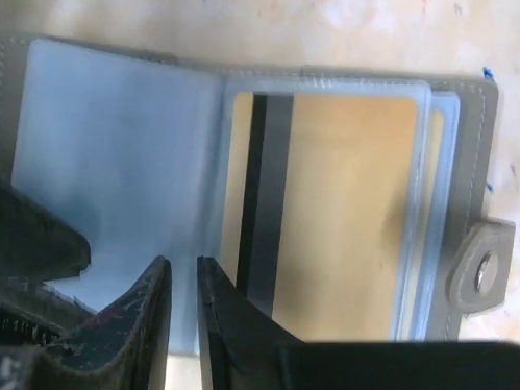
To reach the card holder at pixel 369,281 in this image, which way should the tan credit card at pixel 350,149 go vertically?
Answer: Down.
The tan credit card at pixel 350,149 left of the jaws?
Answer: No.
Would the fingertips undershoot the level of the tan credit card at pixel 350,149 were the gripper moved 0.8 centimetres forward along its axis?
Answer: Yes.
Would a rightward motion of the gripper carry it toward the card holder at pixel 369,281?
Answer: Yes.
